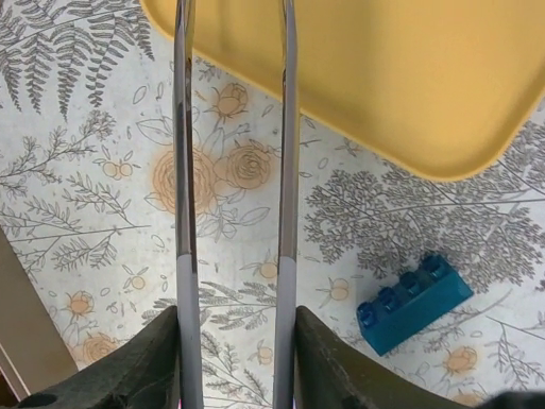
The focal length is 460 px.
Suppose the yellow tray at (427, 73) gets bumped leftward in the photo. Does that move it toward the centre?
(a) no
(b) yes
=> (b)
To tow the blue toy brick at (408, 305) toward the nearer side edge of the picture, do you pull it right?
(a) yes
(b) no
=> (a)
